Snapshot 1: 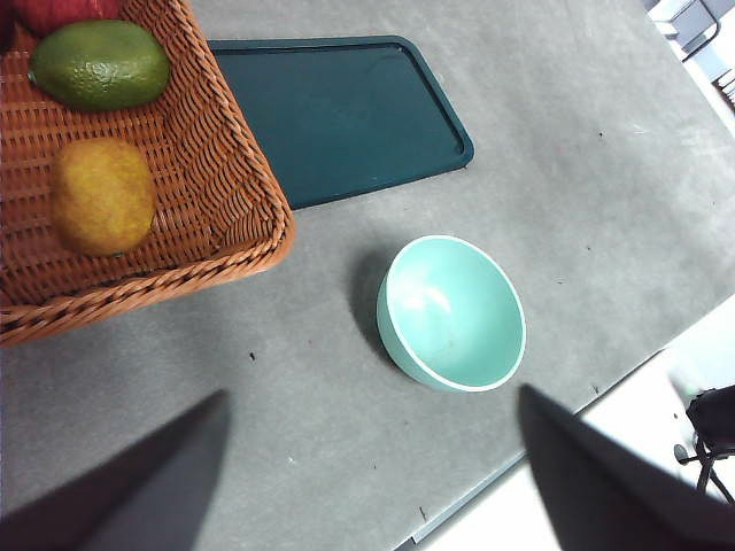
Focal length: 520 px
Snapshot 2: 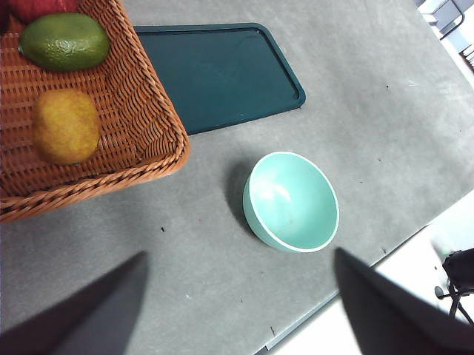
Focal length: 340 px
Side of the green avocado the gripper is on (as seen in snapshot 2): right
